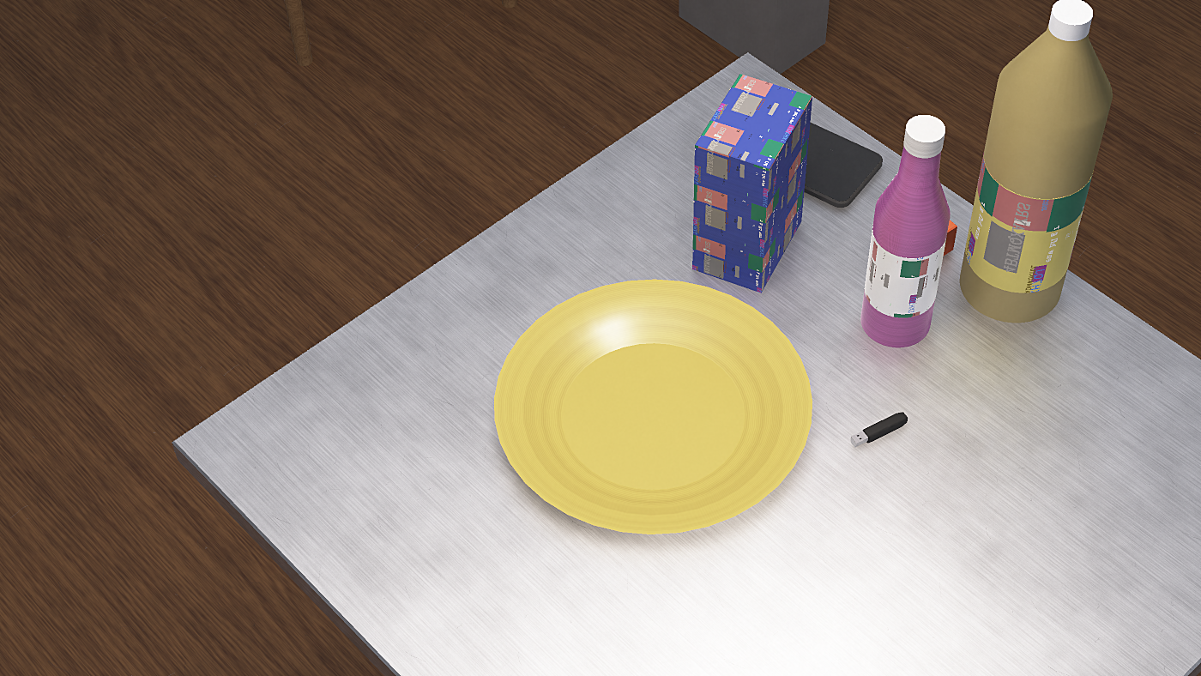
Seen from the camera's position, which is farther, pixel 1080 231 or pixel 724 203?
pixel 1080 231

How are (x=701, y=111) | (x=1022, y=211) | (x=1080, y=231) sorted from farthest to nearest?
1. (x=1080, y=231)
2. (x=701, y=111)
3. (x=1022, y=211)

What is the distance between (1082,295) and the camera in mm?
1588

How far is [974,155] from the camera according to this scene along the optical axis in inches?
117.71

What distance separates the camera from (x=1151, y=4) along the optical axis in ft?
10.53

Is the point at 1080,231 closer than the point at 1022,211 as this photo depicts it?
No

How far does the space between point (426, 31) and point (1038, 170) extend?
76.61 inches

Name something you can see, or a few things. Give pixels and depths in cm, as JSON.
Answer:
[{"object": "box", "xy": [750, 182], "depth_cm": 150.0}, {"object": "plate", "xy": [653, 407], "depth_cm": 151.9}]

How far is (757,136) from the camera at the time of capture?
1500 millimetres

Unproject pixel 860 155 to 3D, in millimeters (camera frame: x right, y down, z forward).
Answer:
(241, -169, 1690)

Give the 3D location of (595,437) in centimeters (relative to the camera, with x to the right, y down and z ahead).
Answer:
(-0.4, 8.2, 150.1)

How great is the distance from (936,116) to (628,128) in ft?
1.69

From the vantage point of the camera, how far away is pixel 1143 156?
2.98m

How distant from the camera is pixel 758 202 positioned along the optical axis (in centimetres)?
151.3

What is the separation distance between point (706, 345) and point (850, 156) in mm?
261

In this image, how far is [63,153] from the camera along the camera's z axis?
9.995 feet

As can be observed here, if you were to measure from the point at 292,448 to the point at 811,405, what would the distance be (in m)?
0.43

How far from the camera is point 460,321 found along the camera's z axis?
5.210ft
